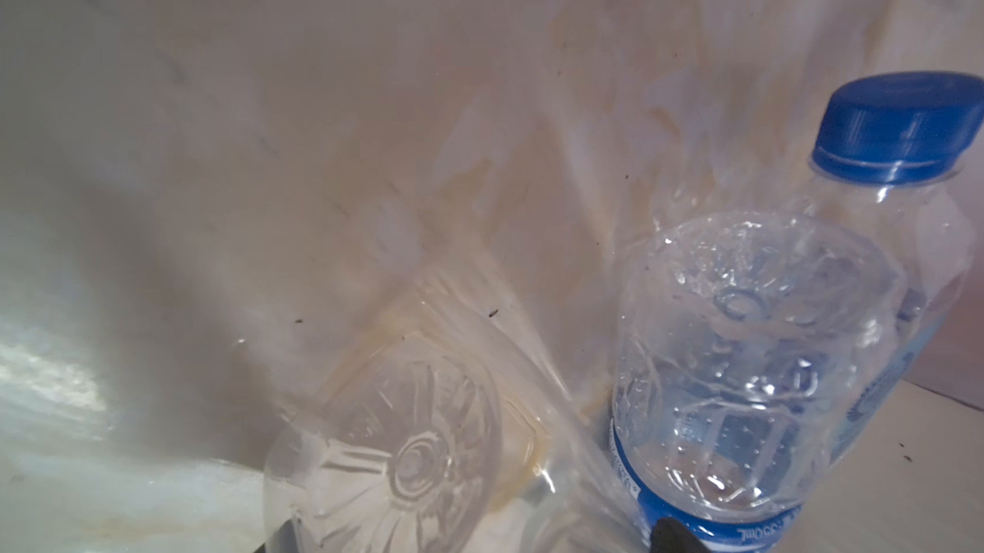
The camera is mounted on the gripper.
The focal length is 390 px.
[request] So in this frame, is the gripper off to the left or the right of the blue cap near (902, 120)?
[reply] Left
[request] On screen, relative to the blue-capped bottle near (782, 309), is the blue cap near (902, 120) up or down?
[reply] Up
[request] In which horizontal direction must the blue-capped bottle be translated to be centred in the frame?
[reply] Left
